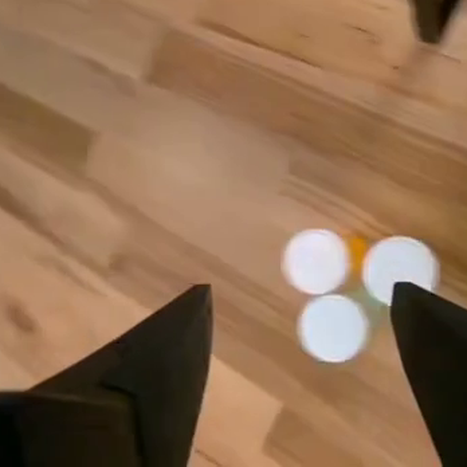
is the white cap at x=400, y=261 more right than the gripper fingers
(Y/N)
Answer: Y
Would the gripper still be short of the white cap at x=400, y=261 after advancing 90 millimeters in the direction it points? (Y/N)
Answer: N
